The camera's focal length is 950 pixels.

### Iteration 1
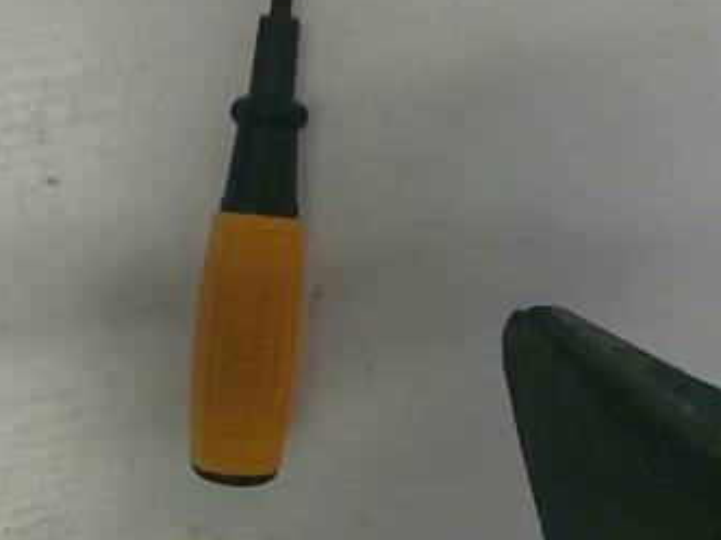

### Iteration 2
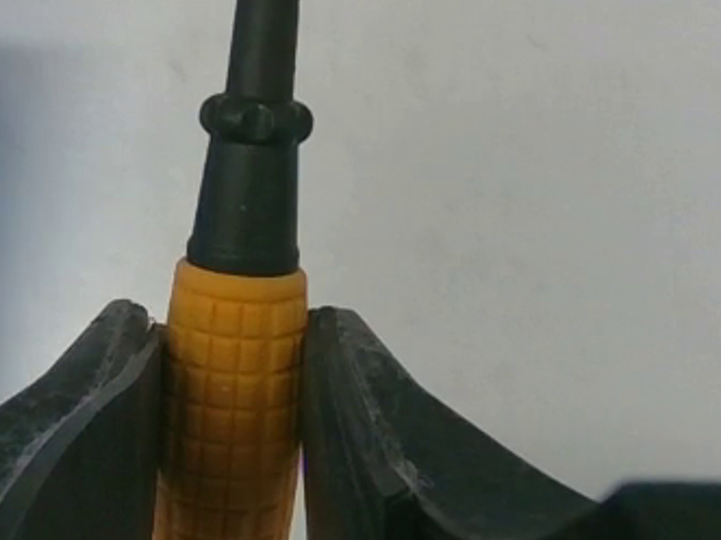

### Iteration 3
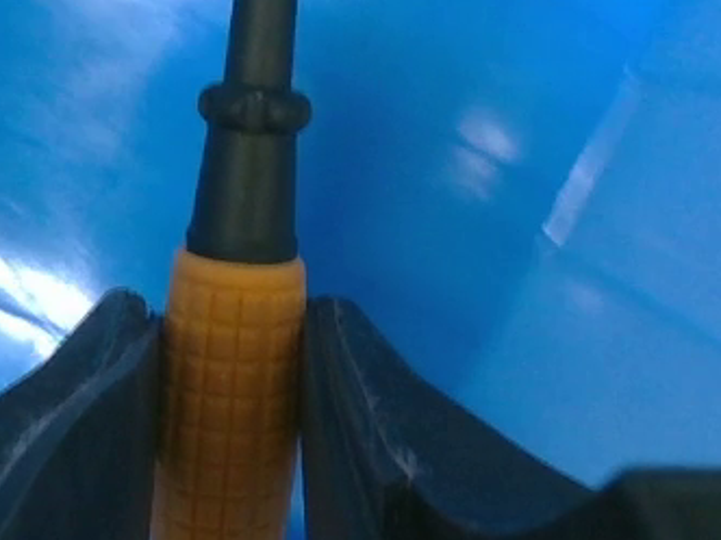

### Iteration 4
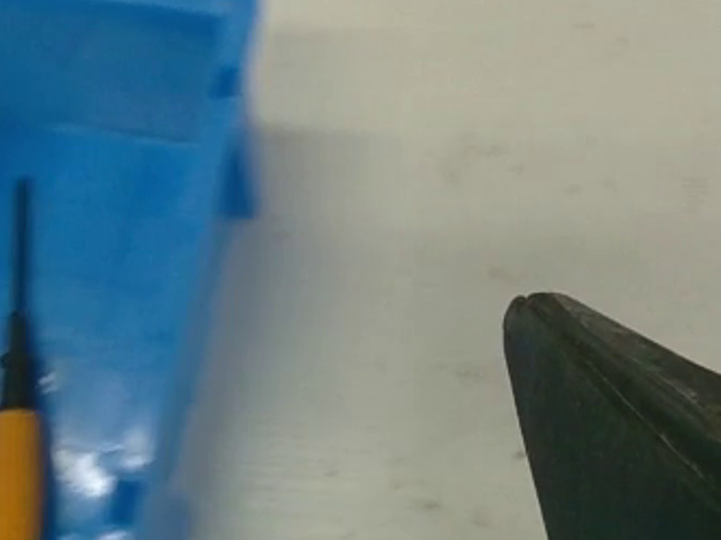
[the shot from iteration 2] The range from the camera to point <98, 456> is 3.3 inches.
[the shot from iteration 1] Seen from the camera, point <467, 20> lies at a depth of 7.7 inches.
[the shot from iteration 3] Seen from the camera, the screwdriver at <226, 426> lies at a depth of 4.9 inches.
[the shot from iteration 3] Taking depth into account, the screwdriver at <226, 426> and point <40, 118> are 3.2 inches apart.
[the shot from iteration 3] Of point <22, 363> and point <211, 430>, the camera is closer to point <211, 430>.
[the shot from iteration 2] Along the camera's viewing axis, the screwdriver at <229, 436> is 5.0 inches out.
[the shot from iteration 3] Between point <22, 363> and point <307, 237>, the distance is 2.4 inches.
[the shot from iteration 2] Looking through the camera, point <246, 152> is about 4.8 inches away.
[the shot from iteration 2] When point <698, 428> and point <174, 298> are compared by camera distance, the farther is point <698, 428>.
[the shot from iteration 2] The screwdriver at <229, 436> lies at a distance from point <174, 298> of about 0.8 inches.
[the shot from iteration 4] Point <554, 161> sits 16.2 inches from the camera.
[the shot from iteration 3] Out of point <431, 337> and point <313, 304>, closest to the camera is point <313, 304>.
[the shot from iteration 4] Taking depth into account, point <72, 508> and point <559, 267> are 8.5 inches apart.
